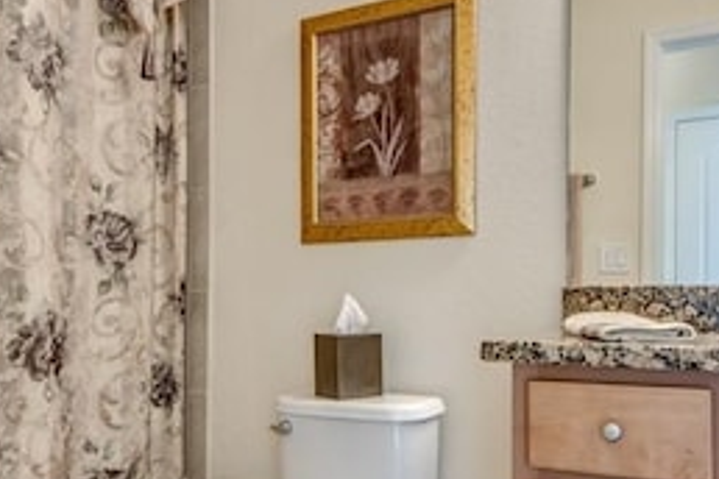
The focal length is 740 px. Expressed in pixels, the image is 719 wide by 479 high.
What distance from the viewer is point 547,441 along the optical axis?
102 cm

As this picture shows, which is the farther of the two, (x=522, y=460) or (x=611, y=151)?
(x=611, y=151)

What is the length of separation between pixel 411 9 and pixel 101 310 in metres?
1.03

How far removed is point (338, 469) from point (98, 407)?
0.63 meters

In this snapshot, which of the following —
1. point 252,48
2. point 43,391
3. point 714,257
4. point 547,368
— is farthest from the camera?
point 252,48

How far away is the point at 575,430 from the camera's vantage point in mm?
995

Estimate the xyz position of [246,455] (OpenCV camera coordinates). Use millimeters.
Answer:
(-301, 593, 1974)

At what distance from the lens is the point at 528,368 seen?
3.43 feet

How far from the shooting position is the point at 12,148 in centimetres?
164

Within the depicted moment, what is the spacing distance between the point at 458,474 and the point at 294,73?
1096 mm

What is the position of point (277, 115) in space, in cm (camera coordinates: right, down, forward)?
(-21, -32, 200)

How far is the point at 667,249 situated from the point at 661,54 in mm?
401

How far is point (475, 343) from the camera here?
65.6 inches

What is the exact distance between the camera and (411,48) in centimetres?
179

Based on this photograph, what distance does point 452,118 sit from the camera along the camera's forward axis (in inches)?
67.4

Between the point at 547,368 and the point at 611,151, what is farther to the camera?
the point at 611,151

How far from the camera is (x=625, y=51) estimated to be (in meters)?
1.55

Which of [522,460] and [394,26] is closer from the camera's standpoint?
[522,460]

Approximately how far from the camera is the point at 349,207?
6.05 ft

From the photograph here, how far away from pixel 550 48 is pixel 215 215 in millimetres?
993

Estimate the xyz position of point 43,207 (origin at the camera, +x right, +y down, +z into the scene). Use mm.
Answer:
(-693, -62, 1690)

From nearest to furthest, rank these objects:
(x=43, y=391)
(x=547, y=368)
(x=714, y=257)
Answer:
(x=547, y=368), (x=714, y=257), (x=43, y=391)

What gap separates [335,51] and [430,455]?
1017 millimetres
